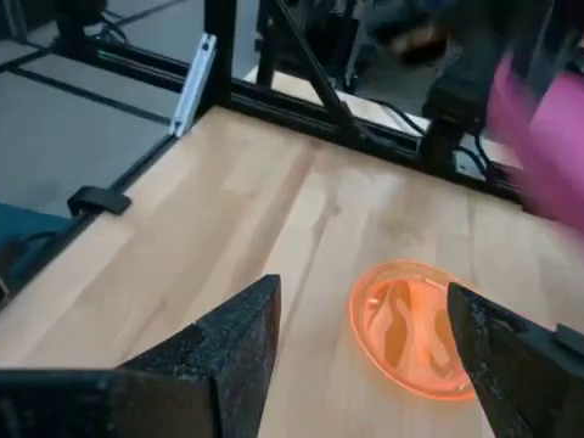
depth at the spot at pixel column 274, row 236 (centimeters)	44.4
depth at the spot at pixel column 335, row 259 (centimeters)	43.3
depth at the spot at pixel column 514, row 419 (centimeters)	7.2
depth at the spot at pixel column 239, row 118 (centimeters)	61.1
